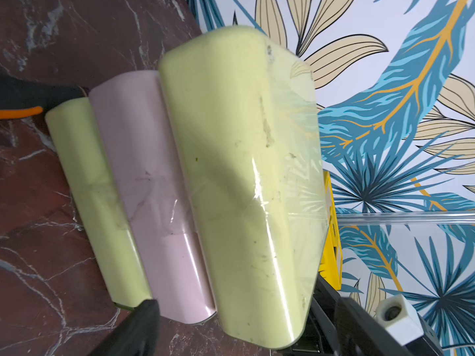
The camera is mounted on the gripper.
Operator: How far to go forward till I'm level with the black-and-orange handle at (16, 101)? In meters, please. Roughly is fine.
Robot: 0.13
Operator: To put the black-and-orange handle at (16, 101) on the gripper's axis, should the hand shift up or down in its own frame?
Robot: up
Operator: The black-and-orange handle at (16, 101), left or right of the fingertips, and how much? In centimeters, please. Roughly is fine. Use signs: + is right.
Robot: -19
